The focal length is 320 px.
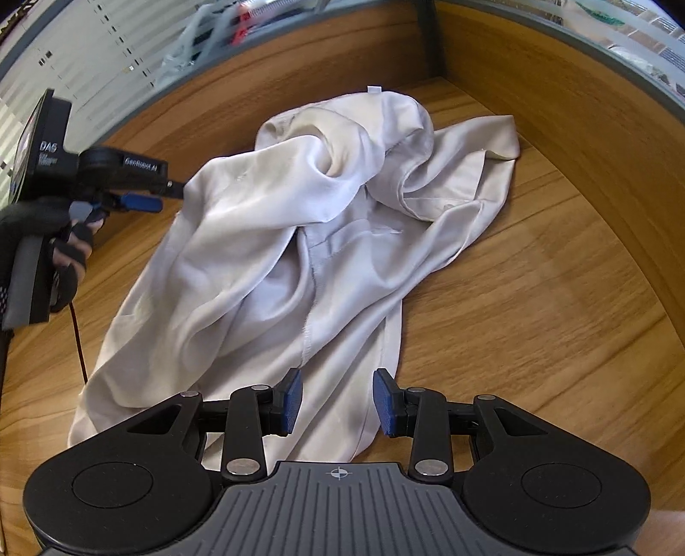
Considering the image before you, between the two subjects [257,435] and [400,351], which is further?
[400,351]

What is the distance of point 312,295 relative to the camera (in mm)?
198

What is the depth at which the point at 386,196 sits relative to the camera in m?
0.211

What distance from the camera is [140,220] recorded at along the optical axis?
0.359 m

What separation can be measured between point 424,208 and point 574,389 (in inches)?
6.09

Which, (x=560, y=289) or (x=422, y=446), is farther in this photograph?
(x=560, y=289)

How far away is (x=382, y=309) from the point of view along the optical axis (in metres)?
0.186

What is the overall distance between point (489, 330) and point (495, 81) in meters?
0.243

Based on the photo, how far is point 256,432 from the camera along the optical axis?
0.065m

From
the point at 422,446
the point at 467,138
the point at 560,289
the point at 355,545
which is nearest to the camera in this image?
the point at 355,545

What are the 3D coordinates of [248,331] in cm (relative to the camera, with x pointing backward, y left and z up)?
(-19.0, 5.4, -2.1)

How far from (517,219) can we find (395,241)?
92 millimetres

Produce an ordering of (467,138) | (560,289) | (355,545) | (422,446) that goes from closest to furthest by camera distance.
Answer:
(355,545)
(422,446)
(560,289)
(467,138)

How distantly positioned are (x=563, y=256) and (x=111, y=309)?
16.93 inches

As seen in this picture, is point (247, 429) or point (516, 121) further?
point (516, 121)

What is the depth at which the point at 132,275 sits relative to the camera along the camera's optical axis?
309 mm

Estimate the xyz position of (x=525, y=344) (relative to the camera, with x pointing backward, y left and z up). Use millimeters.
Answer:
(-163, -111, -29)

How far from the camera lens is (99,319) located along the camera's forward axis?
30.0cm

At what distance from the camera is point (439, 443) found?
0.201 feet

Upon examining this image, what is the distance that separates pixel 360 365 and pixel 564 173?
0.226 m

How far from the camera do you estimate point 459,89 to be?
0.947 feet

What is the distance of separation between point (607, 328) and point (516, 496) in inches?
6.71

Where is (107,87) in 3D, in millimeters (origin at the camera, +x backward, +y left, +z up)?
(-263, 296, 269)
